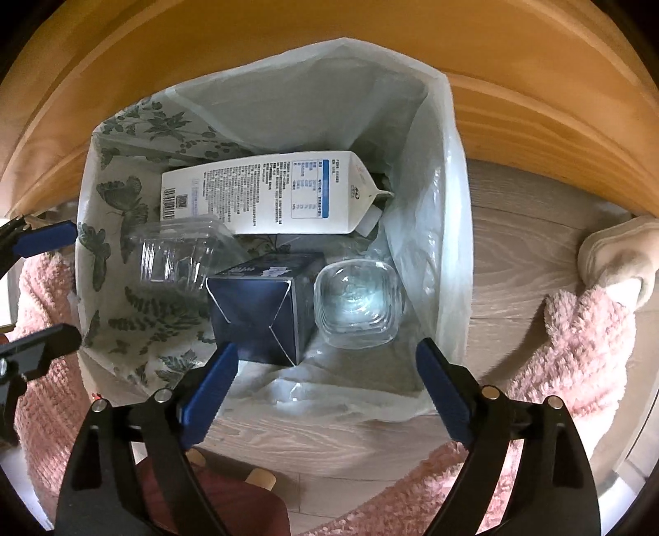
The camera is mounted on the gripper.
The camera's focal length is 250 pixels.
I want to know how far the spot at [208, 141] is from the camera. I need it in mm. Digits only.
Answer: 177
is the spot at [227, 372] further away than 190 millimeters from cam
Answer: No.
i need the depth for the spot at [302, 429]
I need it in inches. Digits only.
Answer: 12.4
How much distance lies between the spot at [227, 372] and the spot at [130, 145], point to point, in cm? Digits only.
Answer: 20.7
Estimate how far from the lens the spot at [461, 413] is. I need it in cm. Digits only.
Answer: 6.4
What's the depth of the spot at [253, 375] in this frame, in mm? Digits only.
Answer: 150
